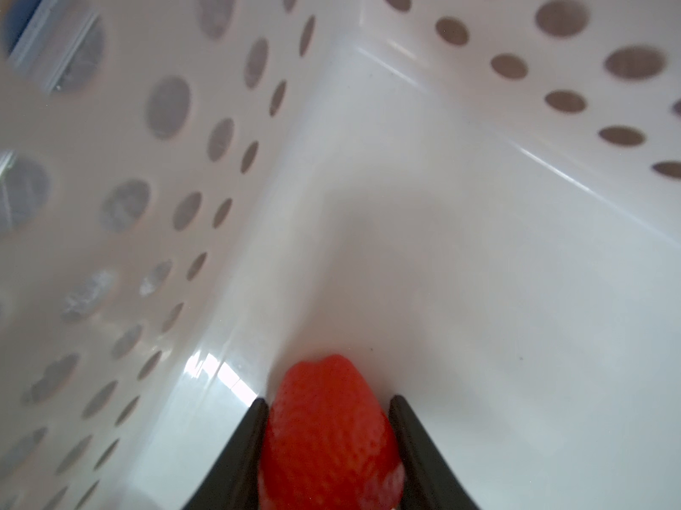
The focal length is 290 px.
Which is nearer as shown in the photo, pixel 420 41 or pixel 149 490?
pixel 420 41

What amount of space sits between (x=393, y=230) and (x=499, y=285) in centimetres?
3.8

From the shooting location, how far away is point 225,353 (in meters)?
0.10

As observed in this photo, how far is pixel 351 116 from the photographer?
3.50 inches

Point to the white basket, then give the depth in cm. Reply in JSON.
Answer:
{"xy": [505, 309], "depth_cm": 9.4}

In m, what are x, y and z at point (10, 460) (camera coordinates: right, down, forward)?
(-0.072, 0.042, 0.060)

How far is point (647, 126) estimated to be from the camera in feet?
0.21

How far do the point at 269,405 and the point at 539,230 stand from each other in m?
0.10

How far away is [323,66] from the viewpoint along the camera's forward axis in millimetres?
85

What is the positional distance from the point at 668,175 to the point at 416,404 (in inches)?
3.52

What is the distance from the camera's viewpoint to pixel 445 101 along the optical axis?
0.09m

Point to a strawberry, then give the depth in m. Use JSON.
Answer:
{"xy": [330, 441], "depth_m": 0.073}

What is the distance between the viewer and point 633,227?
89mm

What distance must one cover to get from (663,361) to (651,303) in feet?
0.06

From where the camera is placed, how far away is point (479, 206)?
91 millimetres

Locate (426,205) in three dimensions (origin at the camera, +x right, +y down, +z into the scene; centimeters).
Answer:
(2.7, -1.5, 9.1)

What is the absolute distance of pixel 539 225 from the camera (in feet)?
0.30
